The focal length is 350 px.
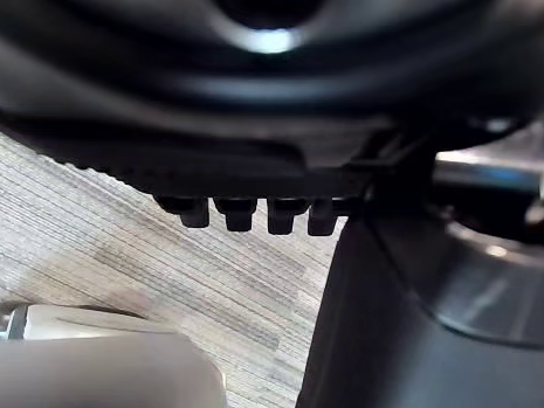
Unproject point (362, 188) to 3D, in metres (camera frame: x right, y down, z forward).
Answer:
(0.017, -0.003, 0.066)

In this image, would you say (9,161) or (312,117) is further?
(9,161)

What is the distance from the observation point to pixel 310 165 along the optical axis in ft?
0.202

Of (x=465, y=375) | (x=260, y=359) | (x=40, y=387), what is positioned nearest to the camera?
(x=465, y=375)

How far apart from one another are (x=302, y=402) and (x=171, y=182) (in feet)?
0.180

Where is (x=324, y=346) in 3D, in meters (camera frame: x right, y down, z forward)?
(0.010, 0.026, 0.062)

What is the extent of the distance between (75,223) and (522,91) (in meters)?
0.487

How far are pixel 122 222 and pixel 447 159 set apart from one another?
474mm

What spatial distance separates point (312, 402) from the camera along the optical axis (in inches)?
2.39

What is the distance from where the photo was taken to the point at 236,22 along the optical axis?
0.045m

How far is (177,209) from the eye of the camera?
0.391 feet

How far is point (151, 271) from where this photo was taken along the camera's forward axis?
46.3cm

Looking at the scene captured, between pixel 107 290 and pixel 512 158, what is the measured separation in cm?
47.1

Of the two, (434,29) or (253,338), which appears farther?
(253,338)

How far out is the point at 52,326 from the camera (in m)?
0.377

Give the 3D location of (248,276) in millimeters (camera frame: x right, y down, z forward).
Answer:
(-37, 112, 521)

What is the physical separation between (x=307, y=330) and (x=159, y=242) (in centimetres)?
26.8

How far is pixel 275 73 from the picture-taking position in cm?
4.7

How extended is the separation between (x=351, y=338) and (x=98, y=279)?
1.486 feet

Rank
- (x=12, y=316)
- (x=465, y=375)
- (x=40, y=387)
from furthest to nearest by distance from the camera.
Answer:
(x=12, y=316), (x=40, y=387), (x=465, y=375)

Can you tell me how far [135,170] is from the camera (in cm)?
6.7

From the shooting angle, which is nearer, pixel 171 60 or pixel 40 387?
pixel 171 60

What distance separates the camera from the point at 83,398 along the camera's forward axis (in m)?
0.125
